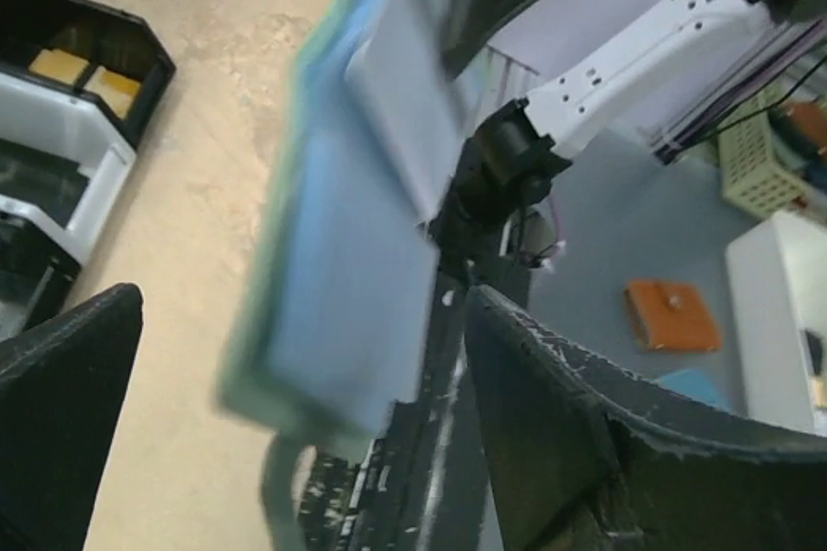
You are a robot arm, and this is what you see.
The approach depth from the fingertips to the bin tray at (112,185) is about 28.6 centimeters.
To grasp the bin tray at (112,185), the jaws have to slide left.
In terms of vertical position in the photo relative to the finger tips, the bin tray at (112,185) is further up.
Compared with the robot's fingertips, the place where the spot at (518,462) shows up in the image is lower.
